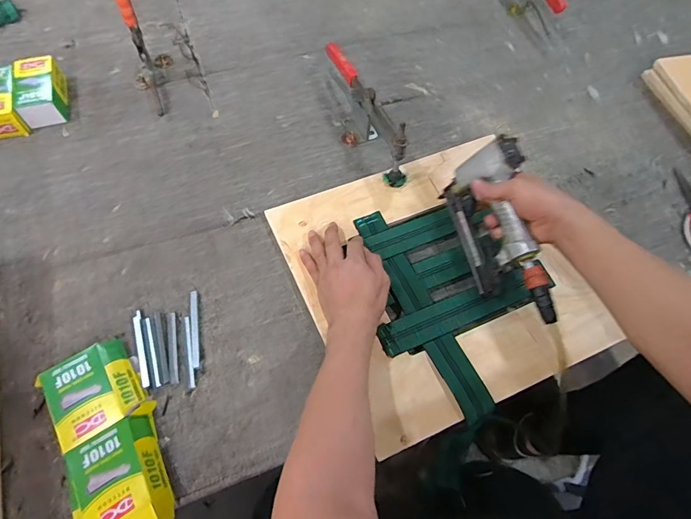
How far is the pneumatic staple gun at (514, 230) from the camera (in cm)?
58.6
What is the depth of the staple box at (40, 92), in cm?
73.8
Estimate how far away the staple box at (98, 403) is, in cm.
52.4
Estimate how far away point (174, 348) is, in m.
0.566
